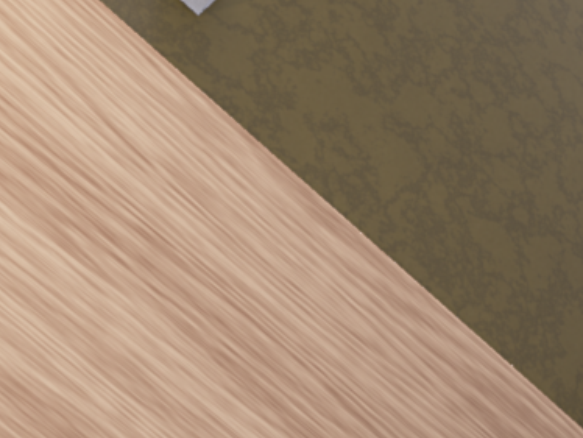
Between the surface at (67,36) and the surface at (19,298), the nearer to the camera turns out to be the surface at (19,298).
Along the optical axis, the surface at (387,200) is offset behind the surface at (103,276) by 136 cm.
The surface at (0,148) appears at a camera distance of 38 cm.
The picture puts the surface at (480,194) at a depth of 194 cm.
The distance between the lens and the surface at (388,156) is 181 cm.
